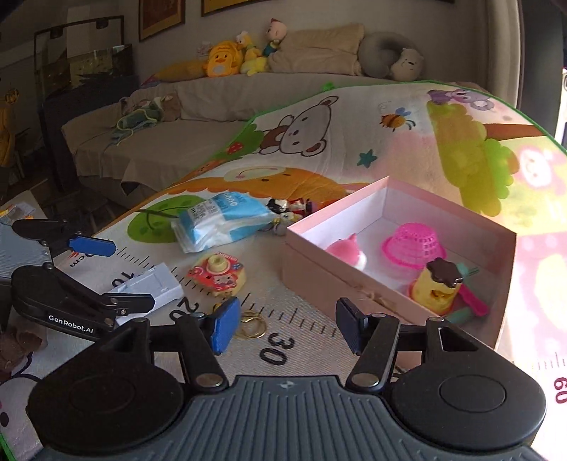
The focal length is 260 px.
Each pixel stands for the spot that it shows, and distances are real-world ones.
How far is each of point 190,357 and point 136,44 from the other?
9.457 feet

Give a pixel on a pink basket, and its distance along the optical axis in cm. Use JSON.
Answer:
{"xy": [413, 244], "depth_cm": 27.6}

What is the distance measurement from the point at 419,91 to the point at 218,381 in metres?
0.688

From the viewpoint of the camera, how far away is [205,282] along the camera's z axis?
24.7cm

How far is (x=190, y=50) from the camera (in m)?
1.512

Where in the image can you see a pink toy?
[347,254]

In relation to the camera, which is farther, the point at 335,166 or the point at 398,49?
the point at 398,49

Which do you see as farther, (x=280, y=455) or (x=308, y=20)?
(x=308, y=20)

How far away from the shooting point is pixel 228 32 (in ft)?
4.329

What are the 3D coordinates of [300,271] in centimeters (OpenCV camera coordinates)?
(1.2, 2.9, 23.8)

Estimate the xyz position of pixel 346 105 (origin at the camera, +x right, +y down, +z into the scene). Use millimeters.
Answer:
(150, -342, 604)

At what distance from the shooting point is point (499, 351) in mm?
180

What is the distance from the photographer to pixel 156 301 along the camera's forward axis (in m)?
0.230

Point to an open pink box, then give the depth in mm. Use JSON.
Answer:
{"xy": [319, 269], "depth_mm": 216}

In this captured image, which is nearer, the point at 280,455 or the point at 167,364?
the point at 280,455

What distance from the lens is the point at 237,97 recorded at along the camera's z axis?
1.308 m

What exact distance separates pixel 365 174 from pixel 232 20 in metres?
1.586

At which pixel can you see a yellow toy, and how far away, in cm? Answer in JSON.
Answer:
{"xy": [437, 287], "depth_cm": 21.0}

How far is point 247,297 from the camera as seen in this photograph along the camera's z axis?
0.842 ft

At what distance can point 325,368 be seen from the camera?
19.3cm

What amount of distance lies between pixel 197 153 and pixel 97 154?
2.936 feet
